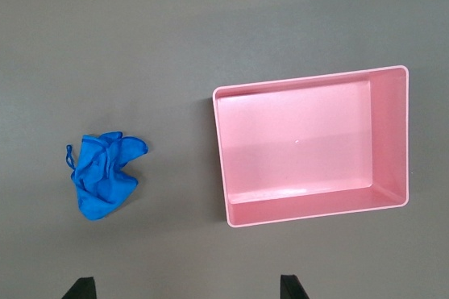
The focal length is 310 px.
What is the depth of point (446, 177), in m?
0.64
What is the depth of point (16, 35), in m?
0.57
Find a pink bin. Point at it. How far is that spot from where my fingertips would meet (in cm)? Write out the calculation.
Where the fingertips would meet: at (188, 281), depth ≈ 16.4 cm
Pink bin: at (313, 146), depth ≈ 61.6 cm
Forward = object depth − fingertip depth = 61.6 − 16.4 = 45.2 cm
Right of the fingertips ≈ 21.8 cm
Down from the fingertips ≈ -10.3 cm
Distance = √(forward² + right² + down²) = √(45.2² + 21.8² + (-10.3)²) = 51.2 cm
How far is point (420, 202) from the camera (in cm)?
65.1
